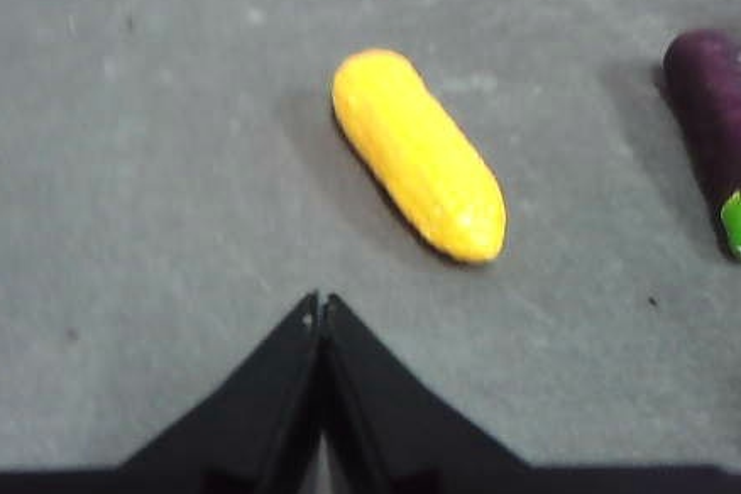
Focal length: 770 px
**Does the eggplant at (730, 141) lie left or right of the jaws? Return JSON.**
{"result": "right"}

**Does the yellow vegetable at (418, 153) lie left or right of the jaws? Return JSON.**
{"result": "right"}

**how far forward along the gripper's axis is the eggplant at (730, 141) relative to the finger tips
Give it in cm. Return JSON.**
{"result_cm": 21.6}

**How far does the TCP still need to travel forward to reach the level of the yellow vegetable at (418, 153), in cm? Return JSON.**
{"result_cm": 18.3}

